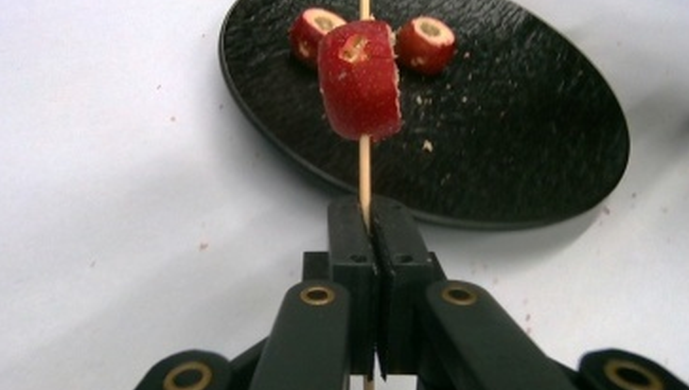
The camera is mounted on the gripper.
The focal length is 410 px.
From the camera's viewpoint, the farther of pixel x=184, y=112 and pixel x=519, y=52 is pixel x=519, y=52.
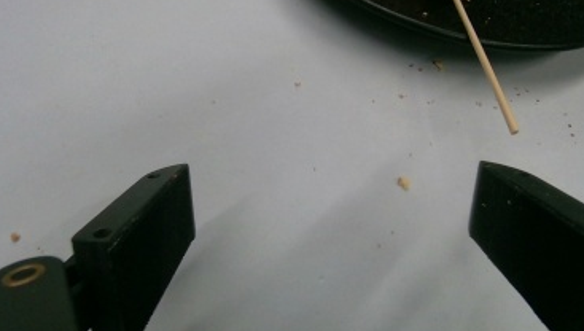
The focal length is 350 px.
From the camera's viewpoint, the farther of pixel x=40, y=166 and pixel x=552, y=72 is pixel x=552, y=72.
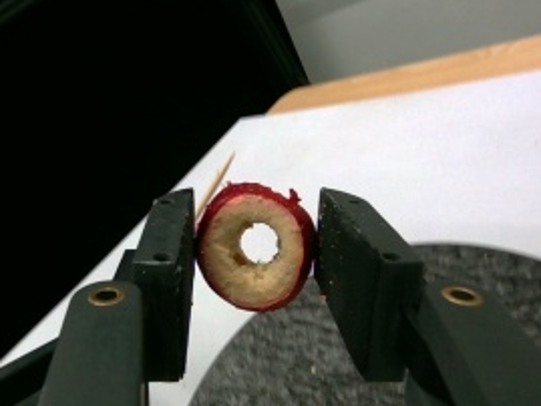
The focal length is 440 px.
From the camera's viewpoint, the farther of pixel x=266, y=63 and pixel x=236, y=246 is pixel x=266, y=63.
